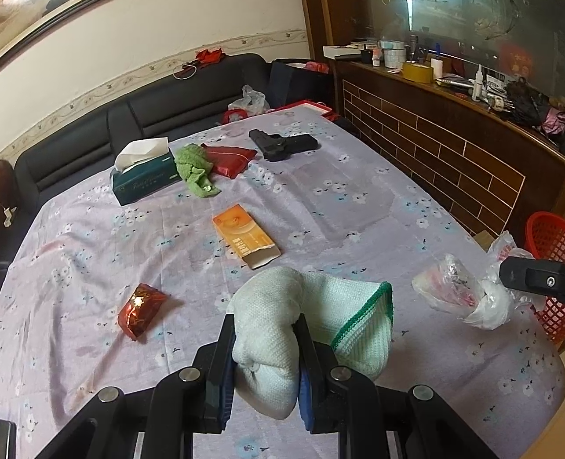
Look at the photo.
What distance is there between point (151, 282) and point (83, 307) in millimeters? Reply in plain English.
Estimated: 125 mm.
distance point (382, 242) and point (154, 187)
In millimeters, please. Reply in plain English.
Approximately 430 mm.
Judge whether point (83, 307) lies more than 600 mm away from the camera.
Nope.
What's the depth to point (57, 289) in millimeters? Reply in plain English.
About 335 mm.
